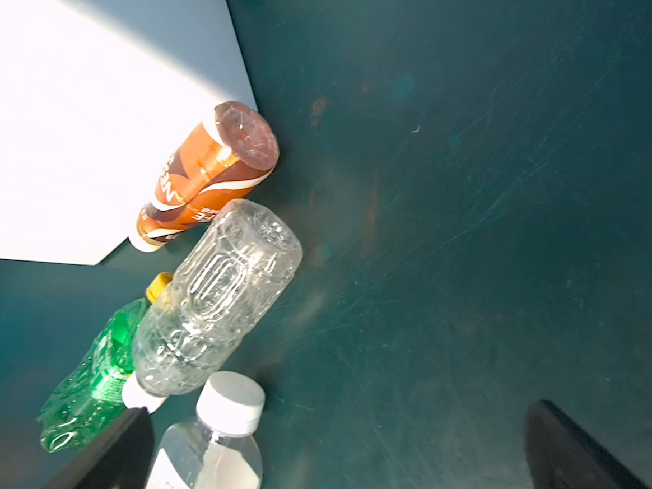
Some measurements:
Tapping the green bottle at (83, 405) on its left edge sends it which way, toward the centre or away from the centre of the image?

Toward the centre.

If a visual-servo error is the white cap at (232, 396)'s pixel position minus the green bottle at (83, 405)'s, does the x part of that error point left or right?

Right.

